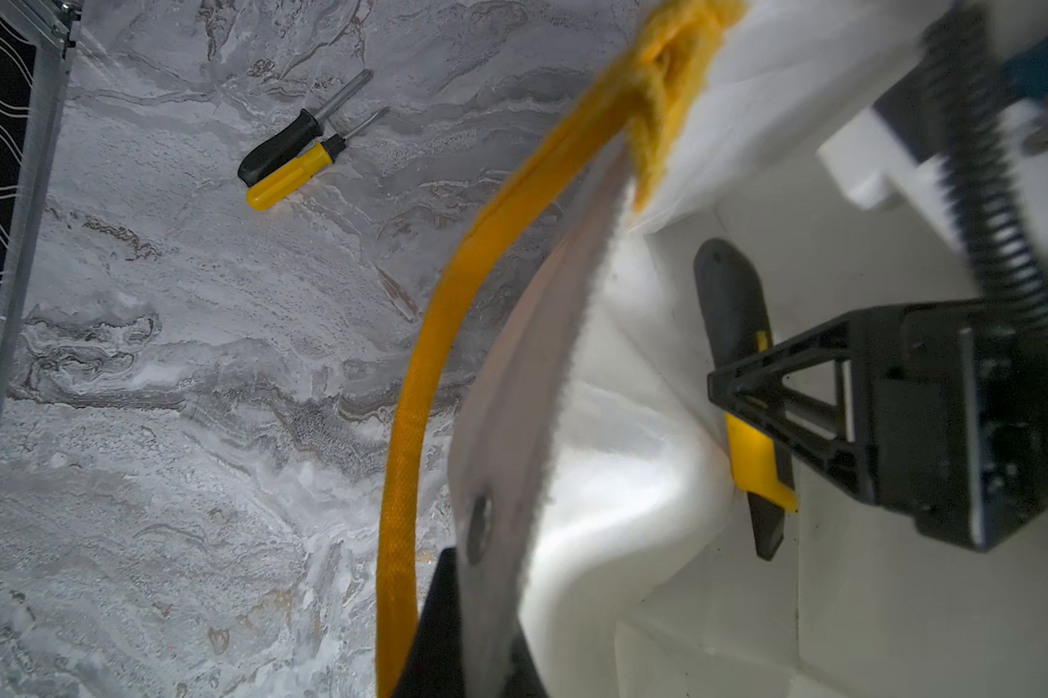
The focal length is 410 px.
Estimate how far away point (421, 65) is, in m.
0.369
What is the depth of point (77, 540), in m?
0.283
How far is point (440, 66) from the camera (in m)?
0.368
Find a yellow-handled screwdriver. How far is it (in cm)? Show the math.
Location: (285, 180)
Endpoints: (249, 204), (387, 111)
Size in pixels = √((387 − 249)² + (204 − 111)²) = 166 px
Physical size ≈ 13.7 cm
Distance from the camera = focal length × physical size ÷ size in pixels = 410 × 13.7 ÷ 166 = 33.8 cm
